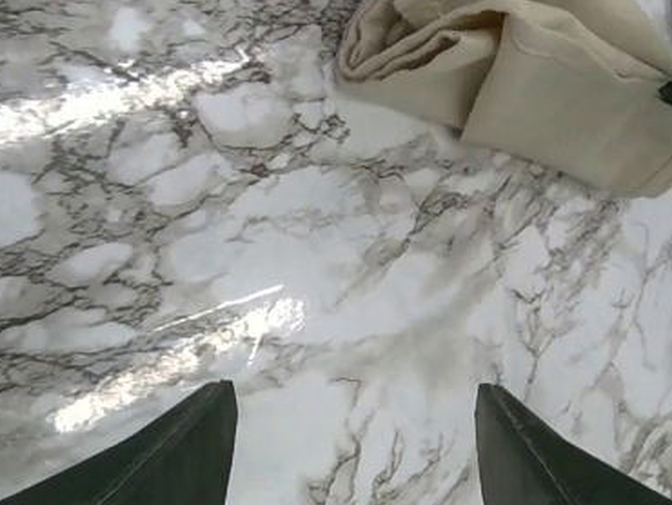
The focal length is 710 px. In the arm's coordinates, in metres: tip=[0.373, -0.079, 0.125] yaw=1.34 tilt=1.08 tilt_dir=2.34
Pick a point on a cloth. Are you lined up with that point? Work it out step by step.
Cloth: pixel (498, 33)
Spot straight below the gripper: (122, 360)
Offset right in the image ≈ 0.122 m
Offset up in the image ≈ 0.118 m
Image right, in the arm's axes = (cos(yaw), sin(yaw)) = (cos(1.34), sin(1.34)) = (0.229, 0.973)
Image up, in the arm's axes = (-sin(yaw), cos(yaw)) = (-0.973, 0.229)
Move = offset right · image right + offset up · image up = 0.122 · (0.229, 0.973) + 0.118 · (-0.973, 0.229) = (-0.087, 0.146) m
Target = tip + move = (0.373, -0.079) + (-0.087, 0.146) = (0.286, 0.067) m
Length of the move = √((-0.087)² + 0.146²) = 0.170 m
Lined up (within 0.02 m)? 0.170 ≥ 0.02, so no
